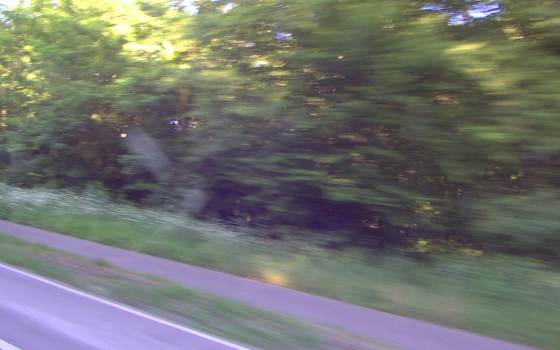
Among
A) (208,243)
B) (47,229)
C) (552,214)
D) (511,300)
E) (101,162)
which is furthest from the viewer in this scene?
(101,162)

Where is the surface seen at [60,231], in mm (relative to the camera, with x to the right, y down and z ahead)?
(-6488, 1600, 12006)

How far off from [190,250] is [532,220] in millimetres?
7520

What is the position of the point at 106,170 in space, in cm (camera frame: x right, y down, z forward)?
(-805, -23, 1917)

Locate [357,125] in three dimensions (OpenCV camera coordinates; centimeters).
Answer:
(166, -103, 957)

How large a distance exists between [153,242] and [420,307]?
20.9 feet

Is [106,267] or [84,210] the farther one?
[84,210]

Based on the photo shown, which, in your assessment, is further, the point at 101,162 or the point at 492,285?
the point at 101,162

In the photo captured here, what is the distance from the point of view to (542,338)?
22.6 ft

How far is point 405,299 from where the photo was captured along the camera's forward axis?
8.03m

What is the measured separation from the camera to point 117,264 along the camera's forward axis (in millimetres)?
8838

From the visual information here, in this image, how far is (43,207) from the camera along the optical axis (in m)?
13.1

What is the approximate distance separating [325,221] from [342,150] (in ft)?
6.22

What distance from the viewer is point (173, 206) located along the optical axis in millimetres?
13188

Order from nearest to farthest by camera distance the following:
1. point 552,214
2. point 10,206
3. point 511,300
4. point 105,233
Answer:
point 511,300 → point 552,214 → point 105,233 → point 10,206

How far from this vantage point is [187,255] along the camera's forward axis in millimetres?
10144

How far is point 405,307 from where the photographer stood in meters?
7.80

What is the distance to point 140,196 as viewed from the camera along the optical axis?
746 inches

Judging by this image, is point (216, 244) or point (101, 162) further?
point (101, 162)

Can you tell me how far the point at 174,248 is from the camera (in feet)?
34.0

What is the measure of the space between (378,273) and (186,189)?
6.92 meters

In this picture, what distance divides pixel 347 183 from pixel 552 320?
4239 millimetres

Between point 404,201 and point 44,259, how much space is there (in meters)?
7.86
